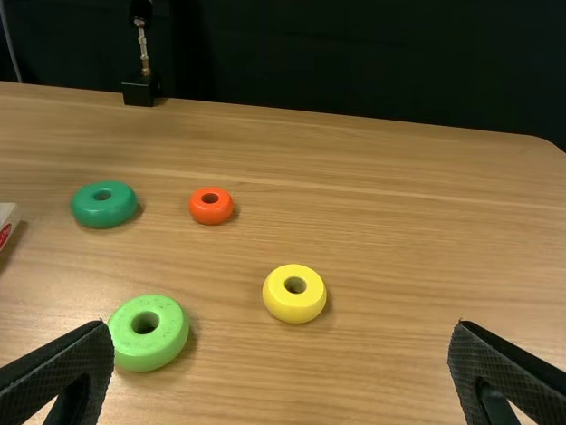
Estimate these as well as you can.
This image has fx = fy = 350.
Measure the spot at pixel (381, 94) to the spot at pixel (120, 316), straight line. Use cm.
Roughly 60.4 cm.
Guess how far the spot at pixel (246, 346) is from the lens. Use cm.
Its depth is about 24.6 cm.
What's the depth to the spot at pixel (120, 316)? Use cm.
Roughly 23.1 cm from the viewpoint.
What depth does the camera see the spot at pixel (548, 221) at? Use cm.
About 40.6 cm from the camera.
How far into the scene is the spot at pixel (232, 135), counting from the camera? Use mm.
Approximately 501 mm.
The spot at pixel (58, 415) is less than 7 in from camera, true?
Yes
